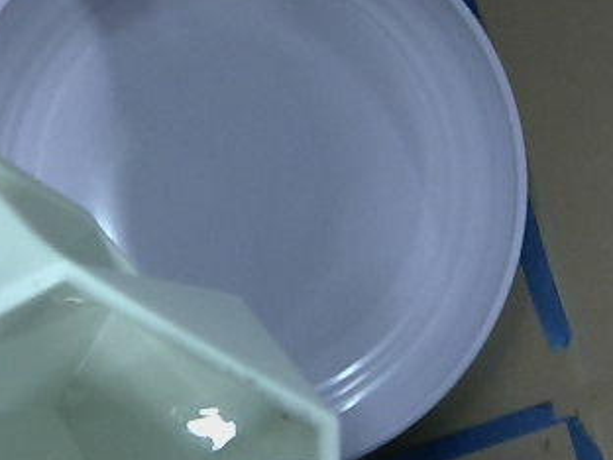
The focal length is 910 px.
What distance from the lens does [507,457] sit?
355 mm

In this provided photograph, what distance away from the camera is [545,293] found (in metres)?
0.346

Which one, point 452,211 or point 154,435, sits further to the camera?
point 452,211

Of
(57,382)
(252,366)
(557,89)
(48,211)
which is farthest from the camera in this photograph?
(557,89)

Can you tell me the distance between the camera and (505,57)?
0.329m

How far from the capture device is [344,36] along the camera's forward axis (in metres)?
0.316

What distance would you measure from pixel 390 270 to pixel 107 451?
14.1 cm

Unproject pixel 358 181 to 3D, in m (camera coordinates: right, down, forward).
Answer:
(0.019, -0.017, 0.327)

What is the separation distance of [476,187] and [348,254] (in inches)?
2.01

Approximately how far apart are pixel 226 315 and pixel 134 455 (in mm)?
54

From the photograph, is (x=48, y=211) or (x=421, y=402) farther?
(x=421, y=402)

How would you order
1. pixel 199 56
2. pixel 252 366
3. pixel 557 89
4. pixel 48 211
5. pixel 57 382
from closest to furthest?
pixel 252 366
pixel 48 211
pixel 57 382
pixel 199 56
pixel 557 89

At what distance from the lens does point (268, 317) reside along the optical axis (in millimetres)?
329

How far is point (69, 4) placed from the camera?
29.5 centimetres

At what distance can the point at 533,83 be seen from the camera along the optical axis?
33.2cm

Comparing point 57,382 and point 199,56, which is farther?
point 199,56

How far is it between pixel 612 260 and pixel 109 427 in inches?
8.18

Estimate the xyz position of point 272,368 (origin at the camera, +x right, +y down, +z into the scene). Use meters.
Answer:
(-0.006, 0.025, 0.167)

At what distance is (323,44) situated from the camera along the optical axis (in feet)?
1.039

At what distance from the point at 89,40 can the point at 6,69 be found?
0.029m

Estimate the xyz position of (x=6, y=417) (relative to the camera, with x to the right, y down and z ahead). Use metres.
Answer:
(-0.065, 0.041, 0.197)

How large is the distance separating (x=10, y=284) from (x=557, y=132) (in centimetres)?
23.9

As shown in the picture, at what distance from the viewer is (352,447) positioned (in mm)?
322
